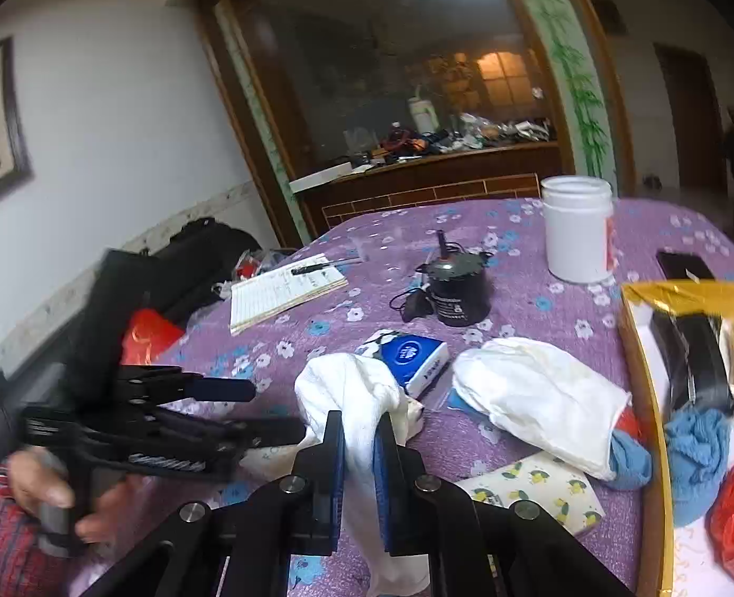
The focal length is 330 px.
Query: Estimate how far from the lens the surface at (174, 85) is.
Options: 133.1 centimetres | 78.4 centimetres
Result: 133.1 centimetres
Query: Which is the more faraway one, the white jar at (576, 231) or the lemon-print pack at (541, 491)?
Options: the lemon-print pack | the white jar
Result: the white jar
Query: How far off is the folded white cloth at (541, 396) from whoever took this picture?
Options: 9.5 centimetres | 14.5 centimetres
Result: 14.5 centimetres
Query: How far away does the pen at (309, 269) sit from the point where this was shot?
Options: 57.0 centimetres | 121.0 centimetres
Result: 57.0 centimetres
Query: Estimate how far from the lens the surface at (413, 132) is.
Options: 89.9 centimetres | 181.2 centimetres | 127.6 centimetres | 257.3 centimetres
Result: 127.6 centimetres
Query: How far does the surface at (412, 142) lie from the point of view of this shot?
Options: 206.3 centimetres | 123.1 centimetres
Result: 123.1 centimetres
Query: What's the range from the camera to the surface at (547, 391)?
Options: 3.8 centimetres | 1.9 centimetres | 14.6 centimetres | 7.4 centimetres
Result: 14.6 centimetres
